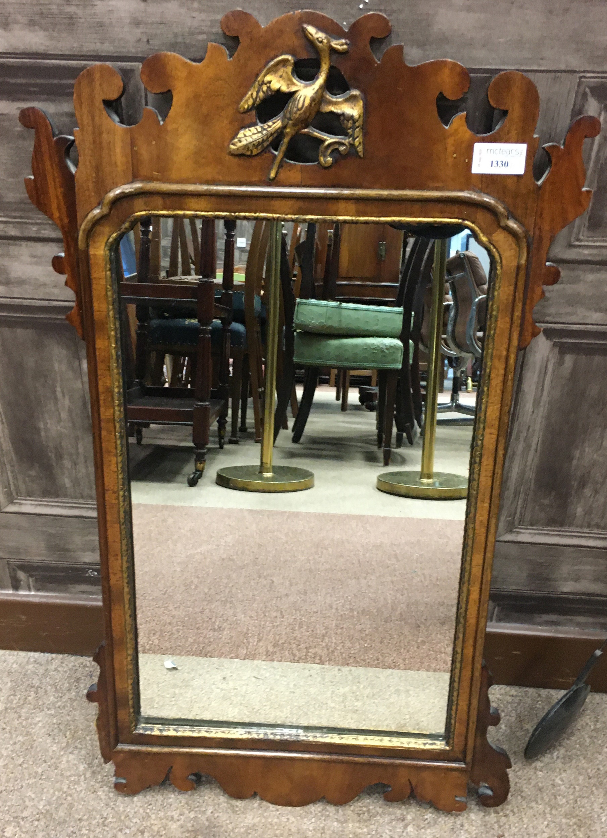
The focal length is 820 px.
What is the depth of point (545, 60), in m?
0.965
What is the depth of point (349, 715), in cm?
98.1
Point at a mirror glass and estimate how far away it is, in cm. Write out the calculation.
Pixel: (330, 542)
Edges: (297, 224), (297, 735)
Size in pixels = 735 − 224 = 511 px
Physical size ≈ 62.8 cm
Depth = focal length × physical size ÷ size in pixels = 820 × 62.8 ÷ 511 = 100.8 cm
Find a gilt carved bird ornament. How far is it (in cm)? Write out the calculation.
Pixel: (301, 107)
Edges: (231, 153), (348, 49)
Size in pixels = √((348 − 231)² + (153 − 49)²) = 157 px
Physical size ≈ 15.5 cm
Depth = focal length × physical size ÷ size in pixels = 820 × 15.5 ÷ 157 = 81.0 cm
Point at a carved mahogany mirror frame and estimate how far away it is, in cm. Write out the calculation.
Pixel: (333, 187)
Edges: (298, 803), (309, 17)
Size in pixels = √((309 − 298)² + (803 − 17)²) = 786 px
Physical size ≈ 79.5 cm
Depth = focal length × physical size ÷ size in pixels = 820 × 79.5 ÷ 786 = 82.9 cm
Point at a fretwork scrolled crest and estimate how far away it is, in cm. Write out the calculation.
Pixel: (364, 115)
Edges: (74, 94), (582, 165)
Size in pixels = √((582 − 74)² + (165 − 94)²) = 513 px
Physical size ≈ 50.8 cm
Depth = focal length × physical size ÷ size in pixels = 820 × 50.8 ÷ 513 = 81.2 cm
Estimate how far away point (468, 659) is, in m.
0.926
